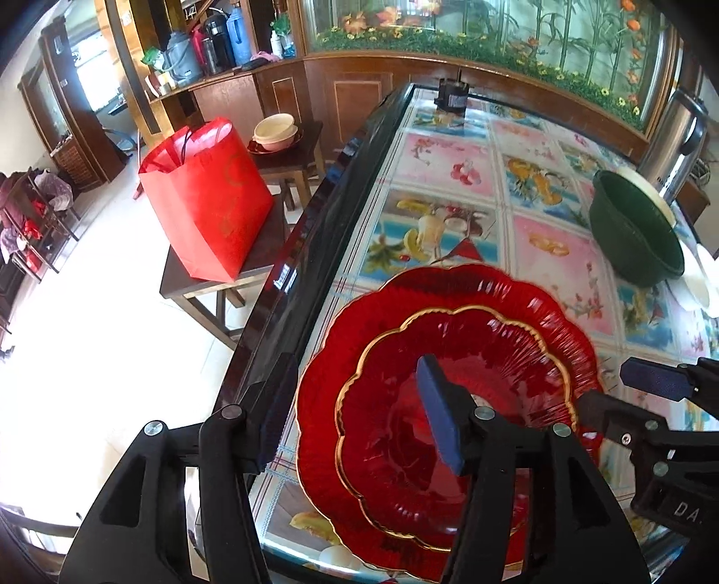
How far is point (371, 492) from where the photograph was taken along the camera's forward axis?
129mm

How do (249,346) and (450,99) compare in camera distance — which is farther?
(450,99)

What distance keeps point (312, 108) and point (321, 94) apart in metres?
0.10

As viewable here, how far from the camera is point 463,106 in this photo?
40.2 centimetres

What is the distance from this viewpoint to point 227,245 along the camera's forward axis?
50.1 centimetres

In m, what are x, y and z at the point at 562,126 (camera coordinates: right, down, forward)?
(0.476, -0.387, 0.415)

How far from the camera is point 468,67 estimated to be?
789 mm

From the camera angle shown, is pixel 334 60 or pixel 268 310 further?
pixel 334 60

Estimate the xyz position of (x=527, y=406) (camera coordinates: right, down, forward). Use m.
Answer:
(0.121, 0.080, 0.157)

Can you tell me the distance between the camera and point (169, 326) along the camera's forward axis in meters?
1.03

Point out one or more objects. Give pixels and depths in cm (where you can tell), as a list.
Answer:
- low wooden stool [180,283]: 58.1 cm
- smaller gold-rimmed red plate [485,342]: 17.9 cm
- red paper bag [205,198]: 40.0 cm
- large red scalloped plate [450,288]: 18.0 cm
- dark green bowl [634,234]
- cream-coloured dish [699,279]

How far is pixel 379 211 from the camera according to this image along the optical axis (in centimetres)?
27.4

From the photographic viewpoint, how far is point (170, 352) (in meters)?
0.97

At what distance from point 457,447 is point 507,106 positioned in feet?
2.21

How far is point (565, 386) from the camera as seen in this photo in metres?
0.14

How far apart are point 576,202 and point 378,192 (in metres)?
0.28

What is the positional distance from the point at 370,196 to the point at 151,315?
1293 mm

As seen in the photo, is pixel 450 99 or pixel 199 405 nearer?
pixel 450 99
